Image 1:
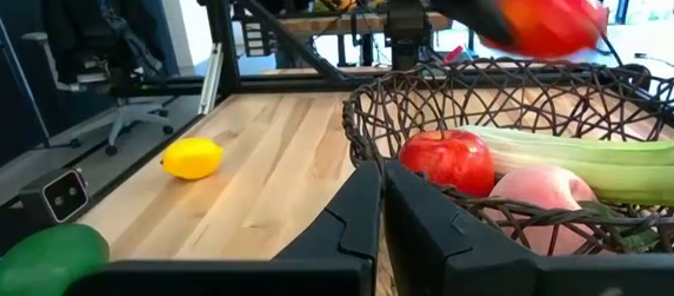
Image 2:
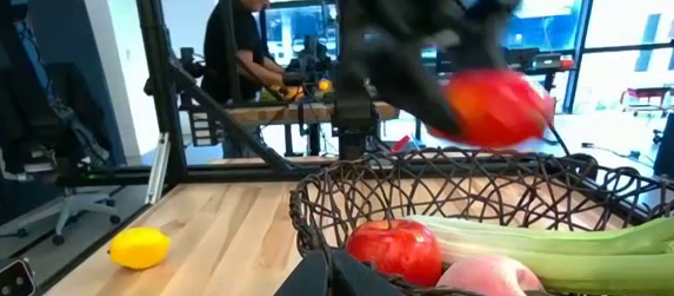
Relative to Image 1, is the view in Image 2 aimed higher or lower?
Higher
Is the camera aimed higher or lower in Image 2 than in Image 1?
Higher
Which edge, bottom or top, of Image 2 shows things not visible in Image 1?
Top
